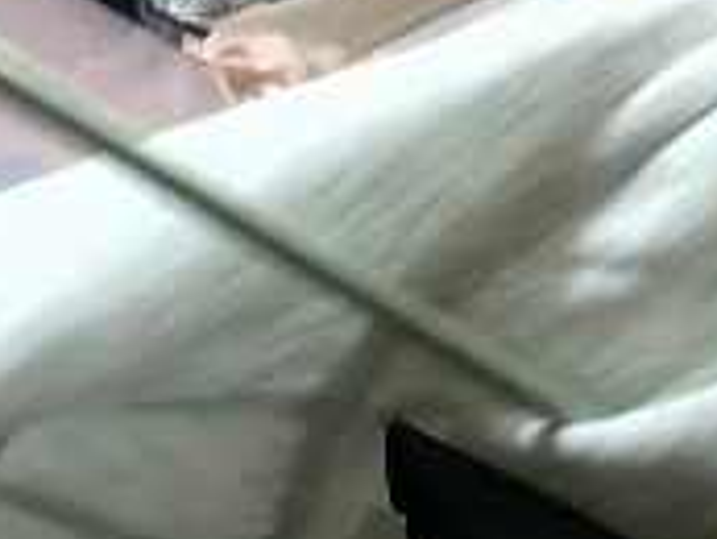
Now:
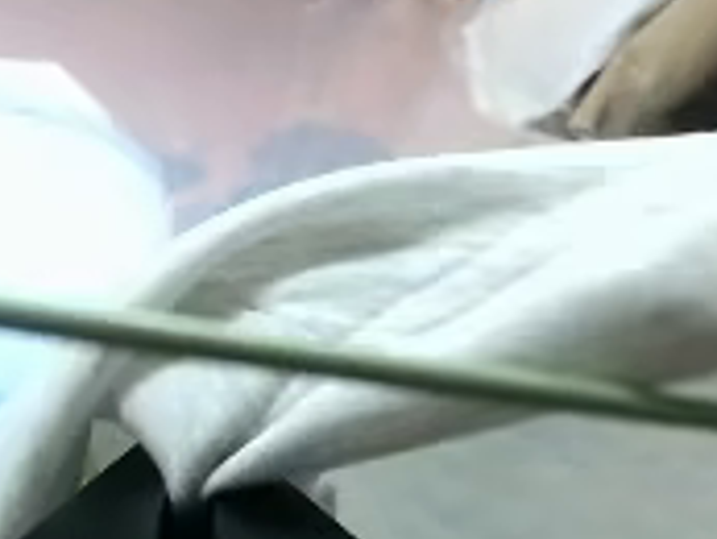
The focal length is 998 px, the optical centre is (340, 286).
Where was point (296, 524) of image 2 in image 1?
on the gripper
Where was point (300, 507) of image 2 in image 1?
on the gripper
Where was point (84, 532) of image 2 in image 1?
on the gripper
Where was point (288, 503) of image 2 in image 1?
on the gripper
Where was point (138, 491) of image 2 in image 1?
on the gripper
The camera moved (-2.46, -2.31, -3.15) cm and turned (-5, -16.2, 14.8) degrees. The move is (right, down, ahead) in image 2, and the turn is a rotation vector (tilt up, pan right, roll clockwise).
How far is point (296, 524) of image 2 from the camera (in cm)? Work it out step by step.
In image 1: it moves with the camera, so can't triangulate
Depth ≈ 12.1 cm
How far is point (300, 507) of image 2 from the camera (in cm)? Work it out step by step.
In image 1: it moves with the camera, so can't triangulate
Depth ≈ 12.7 cm
